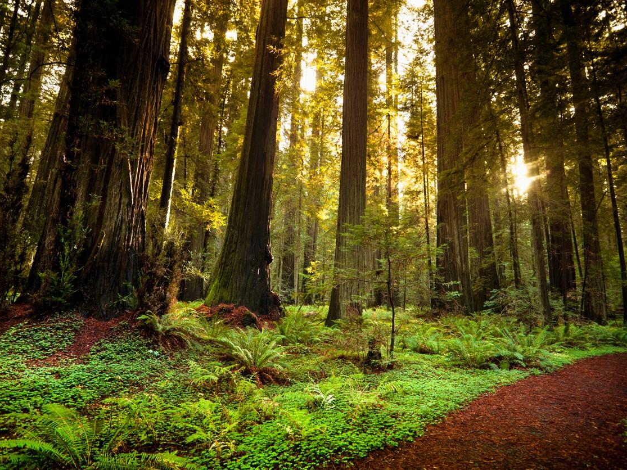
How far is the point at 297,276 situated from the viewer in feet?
75.2

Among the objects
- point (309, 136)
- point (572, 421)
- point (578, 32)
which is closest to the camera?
point (572, 421)

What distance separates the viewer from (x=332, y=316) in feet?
24.8

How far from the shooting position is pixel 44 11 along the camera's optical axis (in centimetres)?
1175

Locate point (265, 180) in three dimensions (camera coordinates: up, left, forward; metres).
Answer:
(1.59, 1.39, 8.50)

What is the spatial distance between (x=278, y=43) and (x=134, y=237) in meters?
7.17

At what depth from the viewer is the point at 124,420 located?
2.51m

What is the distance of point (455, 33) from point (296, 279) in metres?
18.6

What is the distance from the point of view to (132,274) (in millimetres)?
5051

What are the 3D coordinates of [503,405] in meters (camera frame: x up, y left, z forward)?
(-2.16, -2.40, 3.71)

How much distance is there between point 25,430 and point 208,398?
168 cm

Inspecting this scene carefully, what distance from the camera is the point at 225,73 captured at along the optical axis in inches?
568

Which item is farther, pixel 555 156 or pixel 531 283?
pixel 531 283

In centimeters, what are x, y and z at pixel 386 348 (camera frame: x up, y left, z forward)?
(-218, -139, 564)

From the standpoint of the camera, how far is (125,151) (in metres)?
4.90

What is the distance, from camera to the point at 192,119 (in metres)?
12.0

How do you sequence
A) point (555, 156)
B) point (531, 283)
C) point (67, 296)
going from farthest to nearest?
point (531, 283)
point (555, 156)
point (67, 296)

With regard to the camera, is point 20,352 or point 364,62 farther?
point 364,62

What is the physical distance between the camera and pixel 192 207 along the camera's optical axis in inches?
395

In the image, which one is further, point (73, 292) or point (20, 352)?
point (73, 292)

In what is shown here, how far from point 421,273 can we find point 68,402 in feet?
17.4

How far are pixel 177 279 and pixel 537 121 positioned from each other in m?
9.22

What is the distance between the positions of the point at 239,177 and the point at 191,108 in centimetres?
377
